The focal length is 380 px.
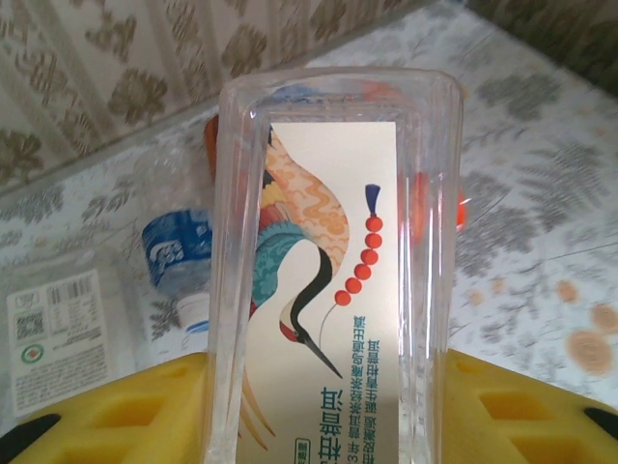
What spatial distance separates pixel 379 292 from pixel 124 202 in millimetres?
359

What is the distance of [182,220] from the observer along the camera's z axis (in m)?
0.292

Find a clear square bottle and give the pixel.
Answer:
(328, 243)

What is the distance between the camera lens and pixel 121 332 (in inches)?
10.04

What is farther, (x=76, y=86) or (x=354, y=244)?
(x=76, y=86)

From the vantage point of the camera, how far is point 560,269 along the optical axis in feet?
1.201

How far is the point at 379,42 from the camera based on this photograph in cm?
53.5

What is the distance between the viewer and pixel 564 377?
1.027 feet

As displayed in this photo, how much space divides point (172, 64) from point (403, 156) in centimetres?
41.4

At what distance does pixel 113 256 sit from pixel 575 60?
705mm

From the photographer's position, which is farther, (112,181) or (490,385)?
(112,181)

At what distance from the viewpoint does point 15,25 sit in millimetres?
300

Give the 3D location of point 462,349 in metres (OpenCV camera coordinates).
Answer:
(0.128, 0.100, 0.319)

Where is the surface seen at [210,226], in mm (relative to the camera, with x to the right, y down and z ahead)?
(-81, -5, 302)

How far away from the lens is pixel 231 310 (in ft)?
0.249

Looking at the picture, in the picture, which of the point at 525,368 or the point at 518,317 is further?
the point at 518,317

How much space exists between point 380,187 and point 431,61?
20.57 inches

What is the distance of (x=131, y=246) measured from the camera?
1.136 ft
